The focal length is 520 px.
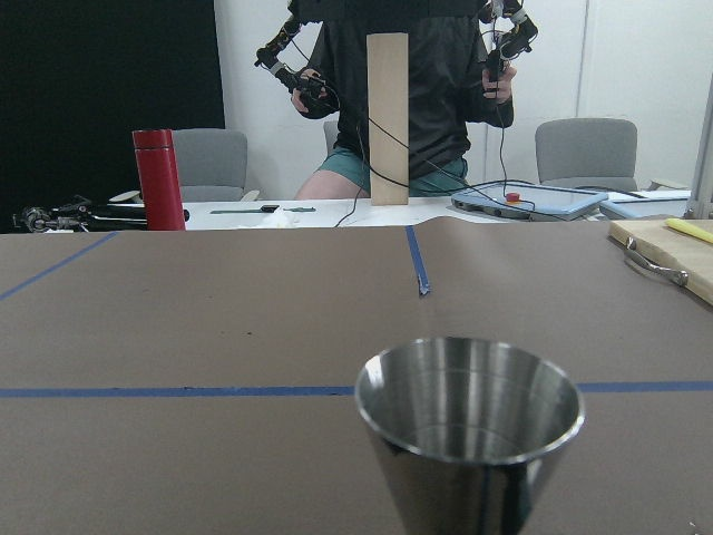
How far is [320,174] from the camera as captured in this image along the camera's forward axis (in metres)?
1.541

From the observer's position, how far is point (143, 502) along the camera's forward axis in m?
0.245

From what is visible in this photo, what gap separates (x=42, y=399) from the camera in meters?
0.331

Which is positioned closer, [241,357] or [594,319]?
[241,357]

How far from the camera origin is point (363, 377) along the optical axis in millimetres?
123

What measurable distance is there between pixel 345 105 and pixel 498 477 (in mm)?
1569

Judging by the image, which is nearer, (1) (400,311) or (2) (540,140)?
(1) (400,311)

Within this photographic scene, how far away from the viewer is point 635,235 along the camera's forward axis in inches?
22.03

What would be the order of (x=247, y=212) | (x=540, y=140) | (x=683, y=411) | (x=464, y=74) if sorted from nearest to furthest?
(x=683, y=411) < (x=247, y=212) < (x=464, y=74) < (x=540, y=140)

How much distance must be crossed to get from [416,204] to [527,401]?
46.87 inches

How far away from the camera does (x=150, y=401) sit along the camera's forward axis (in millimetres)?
325

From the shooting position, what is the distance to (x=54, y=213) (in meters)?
0.895

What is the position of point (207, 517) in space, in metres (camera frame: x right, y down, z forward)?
(-0.068, 0.112, 0.235)

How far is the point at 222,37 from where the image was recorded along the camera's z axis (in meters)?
2.324

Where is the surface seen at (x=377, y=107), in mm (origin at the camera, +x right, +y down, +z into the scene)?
(47, -385, 1226)

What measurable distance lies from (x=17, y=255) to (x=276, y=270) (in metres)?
0.342

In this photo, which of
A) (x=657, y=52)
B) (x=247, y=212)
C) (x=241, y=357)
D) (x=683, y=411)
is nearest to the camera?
(x=683, y=411)

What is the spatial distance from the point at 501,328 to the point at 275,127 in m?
2.235

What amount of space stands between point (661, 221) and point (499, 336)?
35.0cm

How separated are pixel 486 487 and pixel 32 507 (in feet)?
0.787

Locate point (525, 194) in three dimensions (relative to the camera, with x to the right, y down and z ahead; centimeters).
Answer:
(39.2, -17.7, 120.9)

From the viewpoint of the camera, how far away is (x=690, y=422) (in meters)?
0.285

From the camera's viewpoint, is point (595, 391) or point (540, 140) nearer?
point (595, 391)
